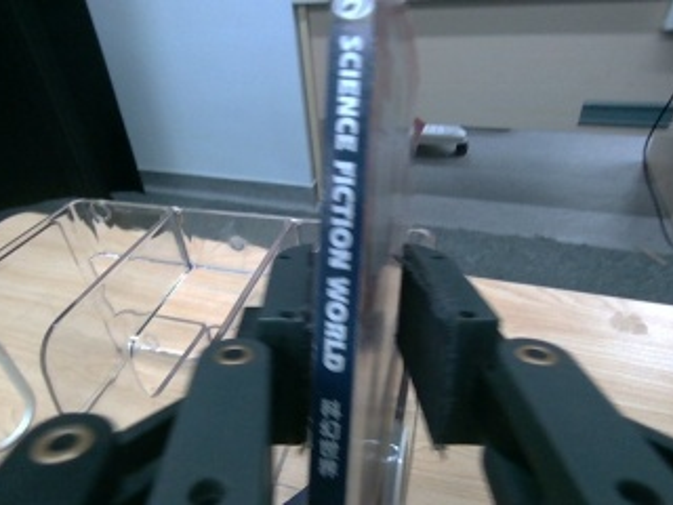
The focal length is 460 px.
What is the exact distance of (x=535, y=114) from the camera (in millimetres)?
1293

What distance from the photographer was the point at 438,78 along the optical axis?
1329 mm

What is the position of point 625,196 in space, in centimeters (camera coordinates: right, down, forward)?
(97.0, -18.7, 156.4)

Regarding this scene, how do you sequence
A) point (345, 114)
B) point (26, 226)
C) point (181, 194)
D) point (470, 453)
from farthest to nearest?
point (181, 194) > point (26, 226) > point (470, 453) > point (345, 114)

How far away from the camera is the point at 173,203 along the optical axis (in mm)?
1817

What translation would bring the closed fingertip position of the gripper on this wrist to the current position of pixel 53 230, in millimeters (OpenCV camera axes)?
(-185, -21, 171)

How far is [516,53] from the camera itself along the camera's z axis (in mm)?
1216

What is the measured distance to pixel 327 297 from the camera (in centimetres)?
6.5

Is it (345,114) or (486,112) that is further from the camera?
(486,112)

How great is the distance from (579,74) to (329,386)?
4.511ft

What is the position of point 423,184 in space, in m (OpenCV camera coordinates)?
(0.325, -0.256, 1.728)

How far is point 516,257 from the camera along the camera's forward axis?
136.3 cm

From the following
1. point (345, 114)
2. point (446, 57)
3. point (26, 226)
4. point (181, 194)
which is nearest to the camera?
point (345, 114)

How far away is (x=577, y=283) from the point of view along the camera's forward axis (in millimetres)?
1263

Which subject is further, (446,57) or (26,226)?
(446,57)

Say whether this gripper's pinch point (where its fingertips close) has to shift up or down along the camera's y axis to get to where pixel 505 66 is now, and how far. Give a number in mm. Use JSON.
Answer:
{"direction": "up", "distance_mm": 509}

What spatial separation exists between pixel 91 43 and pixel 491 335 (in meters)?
1.824

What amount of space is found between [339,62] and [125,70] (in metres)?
1.886

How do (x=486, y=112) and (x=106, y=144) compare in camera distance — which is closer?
(x=486, y=112)

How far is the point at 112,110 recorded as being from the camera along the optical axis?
1.664 metres

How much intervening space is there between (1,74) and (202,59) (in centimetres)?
61.9

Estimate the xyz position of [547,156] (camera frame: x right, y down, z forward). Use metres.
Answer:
(0.827, -0.375, 1.818)

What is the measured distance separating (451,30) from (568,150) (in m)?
0.885

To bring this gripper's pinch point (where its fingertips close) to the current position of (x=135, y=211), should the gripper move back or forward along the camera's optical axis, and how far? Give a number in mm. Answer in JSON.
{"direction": "forward", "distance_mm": 170}

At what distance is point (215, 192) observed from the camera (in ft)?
6.120

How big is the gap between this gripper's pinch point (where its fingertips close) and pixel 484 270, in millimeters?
1288

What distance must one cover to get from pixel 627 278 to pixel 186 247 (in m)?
1.321
